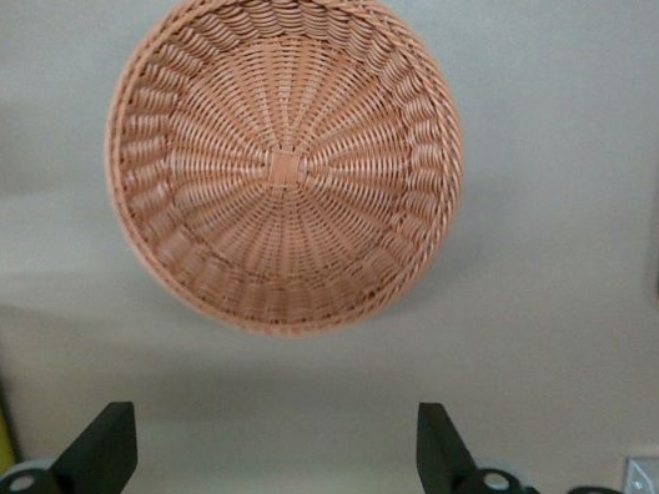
Kindly provide the distance between the surface at (x=497, y=473) and the surface at (x=231, y=231). Answer in cm. Leave out the unit.

37.8

Going by depth from the camera, is the reddish-brown wicker basket at (x=285, y=152) the nearer one relative to the surface at (x=644, y=391)? (yes/no)

Yes

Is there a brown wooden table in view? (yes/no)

No

